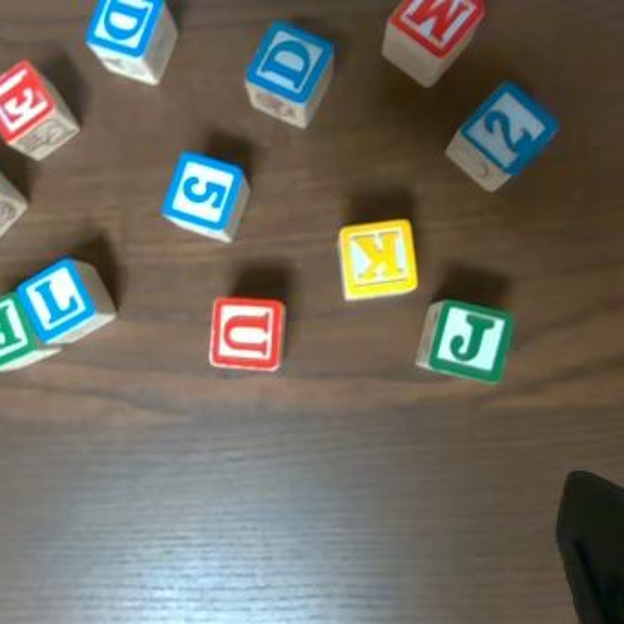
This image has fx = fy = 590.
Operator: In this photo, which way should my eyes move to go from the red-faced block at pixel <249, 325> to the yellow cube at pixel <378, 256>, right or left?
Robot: Right
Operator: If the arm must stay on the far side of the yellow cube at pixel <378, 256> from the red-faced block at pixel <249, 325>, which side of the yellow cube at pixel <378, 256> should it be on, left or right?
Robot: Right
